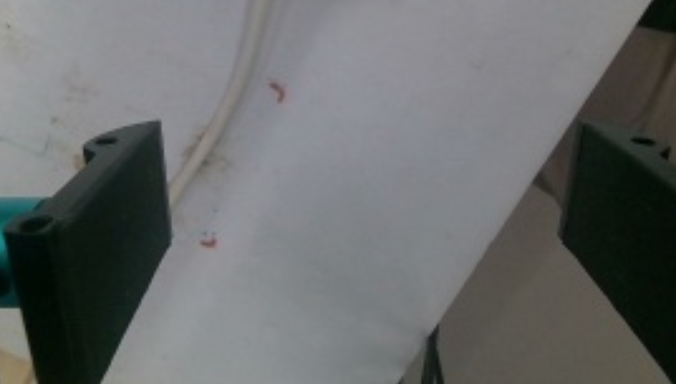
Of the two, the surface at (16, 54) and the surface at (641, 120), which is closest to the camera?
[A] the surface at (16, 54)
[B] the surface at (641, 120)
[A] the surface at (16, 54)
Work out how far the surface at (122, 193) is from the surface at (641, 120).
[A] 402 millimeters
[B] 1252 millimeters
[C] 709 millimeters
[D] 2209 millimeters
[A] 402 millimeters
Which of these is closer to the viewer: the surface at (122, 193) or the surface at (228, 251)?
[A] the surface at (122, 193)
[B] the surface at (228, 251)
[A] the surface at (122, 193)
